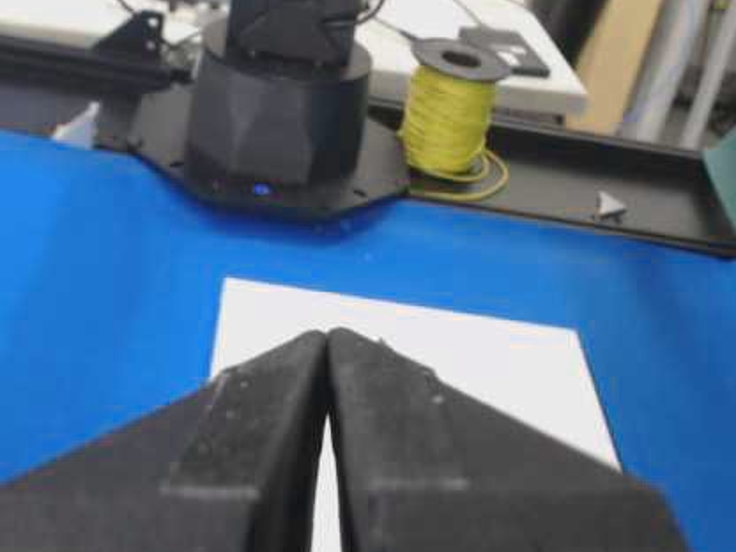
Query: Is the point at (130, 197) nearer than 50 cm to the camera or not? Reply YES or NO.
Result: NO.
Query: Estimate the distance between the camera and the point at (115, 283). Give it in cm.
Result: 65.0 cm or so.
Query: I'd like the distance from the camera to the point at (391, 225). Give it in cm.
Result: Roughly 77.3 cm.
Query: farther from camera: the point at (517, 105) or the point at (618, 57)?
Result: Looks like the point at (618, 57).
